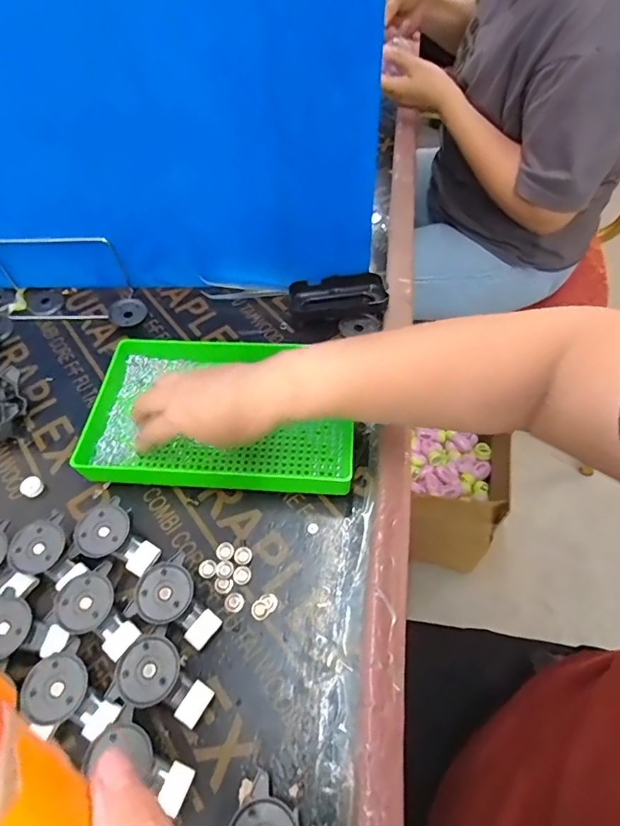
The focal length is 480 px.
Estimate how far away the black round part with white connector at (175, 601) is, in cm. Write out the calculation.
Edges: (149, 566), (200, 651)
True span ≈ 7.6 cm
Apparent span = √((200 - 149)² + (651 - 566)²) = 99 px
Depth = focal length · true span / apparent span = 480 · 7.6 / 99 = 36.8 cm
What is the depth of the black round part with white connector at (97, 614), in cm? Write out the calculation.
Edges: (49, 571), (130, 646)
True span ≈ 8.4 cm
Apparent span = √((130 - 49)² + (646 - 571)²) = 110 px
Depth = focal length · true span / apparent span = 480 · 8.4 / 110 = 36.7 cm
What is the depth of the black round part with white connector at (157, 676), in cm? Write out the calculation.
Edges: (121, 656), (206, 708)
True span ≈ 7.1 cm
Apparent span = √((206 - 121)² + (708 - 656)²) = 100 px
Depth = focal length · true span / apparent span = 480 · 7.1 / 100 = 34.1 cm
